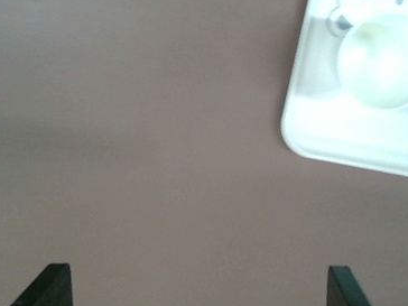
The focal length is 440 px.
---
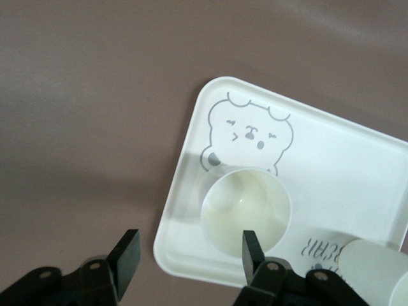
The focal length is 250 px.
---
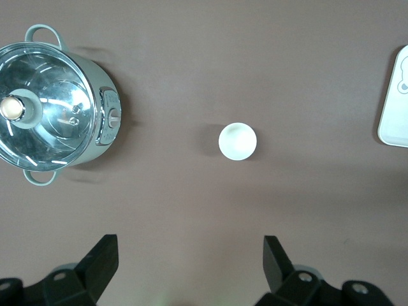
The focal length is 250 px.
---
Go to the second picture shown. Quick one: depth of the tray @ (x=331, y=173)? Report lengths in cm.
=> The depth at the tray @ (x=331, y=173) is 29.5 cm.
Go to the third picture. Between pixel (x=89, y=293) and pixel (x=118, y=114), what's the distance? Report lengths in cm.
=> The distance from pixel (x=89, y=293) to pixel (x=118, y=114) is 45.5 cm.
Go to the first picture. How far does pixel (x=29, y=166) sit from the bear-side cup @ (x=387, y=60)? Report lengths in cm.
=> The vector from the bear-side cup @ (x=387, y=60) to pixel (x=29, y=166) has a length of 36.4 cm.
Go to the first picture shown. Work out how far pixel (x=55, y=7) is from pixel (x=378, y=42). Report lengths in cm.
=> Between pixel (x=55, y=7) and pixel (x=378, y=42), the distance is 30.5 cm.
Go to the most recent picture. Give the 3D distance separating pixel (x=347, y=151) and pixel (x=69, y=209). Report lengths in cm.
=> The 3D distance between pixel (x=347, y=151) and pixel (x=69, y=209) comes to 70.3 cm.
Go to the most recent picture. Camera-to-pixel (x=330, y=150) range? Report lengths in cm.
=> Seen from the camera, pixel (x=330, y=150) lies at a depth of 57.4 cm.
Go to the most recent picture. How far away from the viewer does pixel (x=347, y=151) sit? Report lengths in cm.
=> Relative to the camera, pixel (x=347, y=151) sits at a depth of 57.2 cm.
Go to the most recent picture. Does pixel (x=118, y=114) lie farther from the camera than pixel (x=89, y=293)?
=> yes
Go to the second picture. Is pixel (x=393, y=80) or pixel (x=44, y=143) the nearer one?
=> Looking at pixel (x=393, y=80) and pixel (x=44, y=143), what sits nearer the lens is pixel (x=44, y=143).
